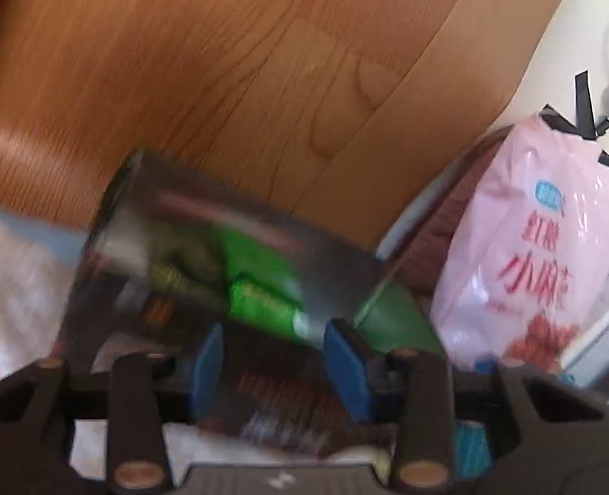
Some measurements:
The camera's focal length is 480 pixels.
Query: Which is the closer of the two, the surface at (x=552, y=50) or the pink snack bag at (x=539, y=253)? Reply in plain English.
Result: The pink snack bag at (x=539, y=253) sits closer.
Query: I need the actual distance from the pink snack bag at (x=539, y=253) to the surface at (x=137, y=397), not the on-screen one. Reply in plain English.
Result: It comes to 29.3 cm.
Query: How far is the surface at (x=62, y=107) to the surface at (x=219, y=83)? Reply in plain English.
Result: Around 10.7 cm.
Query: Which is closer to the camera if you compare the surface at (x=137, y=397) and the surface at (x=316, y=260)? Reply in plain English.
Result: It's the surface at (x=137, y=397).
